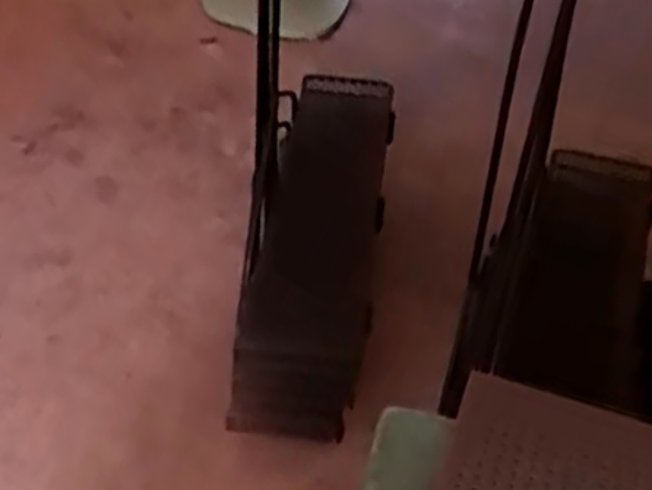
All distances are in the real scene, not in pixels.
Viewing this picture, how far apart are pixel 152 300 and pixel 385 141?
1.375 feet

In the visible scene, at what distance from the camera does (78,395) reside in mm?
1241

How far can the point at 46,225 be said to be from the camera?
1453mm

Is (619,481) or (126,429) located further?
(126,429)

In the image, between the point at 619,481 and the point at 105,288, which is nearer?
the point at 619,481

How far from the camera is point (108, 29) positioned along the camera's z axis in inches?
70.87

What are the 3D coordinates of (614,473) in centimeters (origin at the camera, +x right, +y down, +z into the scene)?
(15.3, 12.1, 49.5)

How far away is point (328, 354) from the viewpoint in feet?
3.72

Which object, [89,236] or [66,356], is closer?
[66,356]

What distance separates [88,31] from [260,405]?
3.199 feet

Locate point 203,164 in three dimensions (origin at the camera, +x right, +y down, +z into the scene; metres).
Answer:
(-0.211, -0.139, 1.623)

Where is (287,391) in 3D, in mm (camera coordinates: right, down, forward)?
(-48, 181, 1153)

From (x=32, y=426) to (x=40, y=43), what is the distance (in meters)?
0.87

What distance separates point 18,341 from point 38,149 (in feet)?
1.29

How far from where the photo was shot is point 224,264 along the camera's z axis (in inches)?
57.00

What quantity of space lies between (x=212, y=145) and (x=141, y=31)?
0.957ft

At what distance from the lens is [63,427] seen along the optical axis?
3.940 ft

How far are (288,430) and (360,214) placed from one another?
0.32 m

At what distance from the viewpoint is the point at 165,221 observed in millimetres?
1540

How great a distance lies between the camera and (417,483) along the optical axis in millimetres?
503

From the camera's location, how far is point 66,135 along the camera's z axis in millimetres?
1562

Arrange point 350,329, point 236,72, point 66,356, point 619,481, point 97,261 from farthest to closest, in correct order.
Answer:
point 236,72, point 97,261, point 66,356, point 350,329, point 619,481

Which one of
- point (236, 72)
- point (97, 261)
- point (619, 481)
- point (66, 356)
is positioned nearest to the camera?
point (619, 481)
